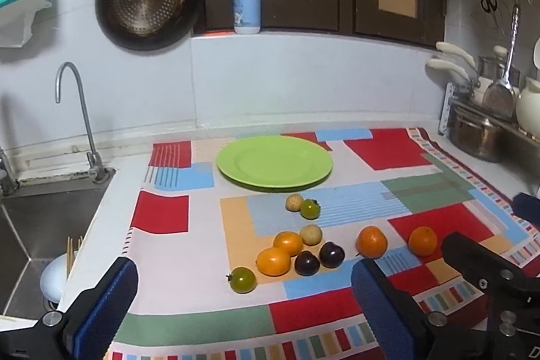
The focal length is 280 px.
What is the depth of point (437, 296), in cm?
25.2
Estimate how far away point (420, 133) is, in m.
0.669
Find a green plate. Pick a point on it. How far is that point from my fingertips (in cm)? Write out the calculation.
Where the fingertips would meet: pixel (243, 255), depth ≈ 13.1 cm
Green plate: pixel (261, 162), depth ≈ 54.6 cm
Ahead = object depth − fingertip depth = 54.6 − 13.1 = 41.5 cm
Right of the fingertips ≈ 3.4 cm
Down from the fingertips ≈ -7.4 cm
Straight-line distance = √(ahead² + right² + down²) = √(41.5² + 3.4² + (-7.4)²) = 42.3 cm
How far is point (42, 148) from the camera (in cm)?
57.5
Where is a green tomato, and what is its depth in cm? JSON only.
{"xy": [243, 282], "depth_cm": 28.0}
